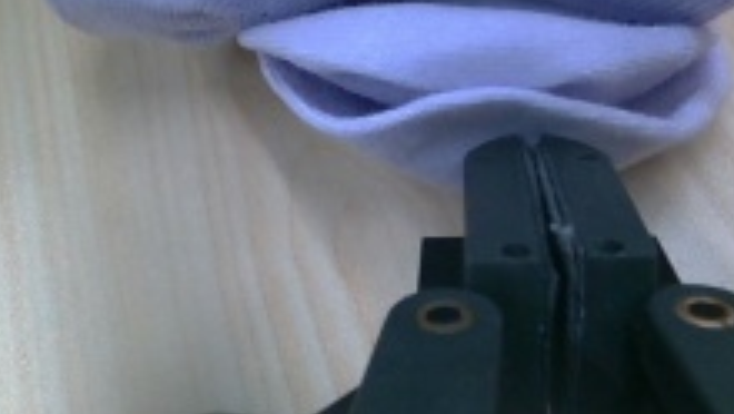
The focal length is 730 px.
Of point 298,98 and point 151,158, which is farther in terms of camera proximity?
point 151,158

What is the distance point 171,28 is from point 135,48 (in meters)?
0.044

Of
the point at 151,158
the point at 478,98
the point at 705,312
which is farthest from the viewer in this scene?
the point at 151,158

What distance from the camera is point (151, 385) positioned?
11.3cm

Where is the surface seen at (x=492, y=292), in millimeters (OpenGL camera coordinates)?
(12, -8, -69)

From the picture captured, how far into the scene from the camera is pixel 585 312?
67 millimetres

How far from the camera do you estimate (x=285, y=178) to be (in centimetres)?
12.5

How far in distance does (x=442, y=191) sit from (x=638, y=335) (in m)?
0.056

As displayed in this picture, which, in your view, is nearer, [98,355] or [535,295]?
[535,295]

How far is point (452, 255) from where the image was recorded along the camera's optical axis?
79 mm

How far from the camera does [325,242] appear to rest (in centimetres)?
11.8

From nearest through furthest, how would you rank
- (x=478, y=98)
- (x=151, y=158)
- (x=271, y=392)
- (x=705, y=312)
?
(x=705, y=312), (x=478, y=98), (x=271, y=392), (x=151, y=158)

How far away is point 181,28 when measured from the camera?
0.103 m

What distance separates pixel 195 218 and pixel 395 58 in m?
0.053

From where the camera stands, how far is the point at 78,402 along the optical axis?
4.47 inches

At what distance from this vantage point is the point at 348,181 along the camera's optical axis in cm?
12.2

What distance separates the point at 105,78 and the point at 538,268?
102 mm

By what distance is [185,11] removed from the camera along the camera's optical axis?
0.100m

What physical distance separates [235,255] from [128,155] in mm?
29

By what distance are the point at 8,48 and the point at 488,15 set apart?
104 mm

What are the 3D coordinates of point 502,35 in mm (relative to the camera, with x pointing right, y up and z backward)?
(16, 20, -84)

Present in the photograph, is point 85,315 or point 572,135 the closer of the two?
point 572,135

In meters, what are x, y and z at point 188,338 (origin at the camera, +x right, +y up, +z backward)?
(-0.026, -0.020, -0.115)
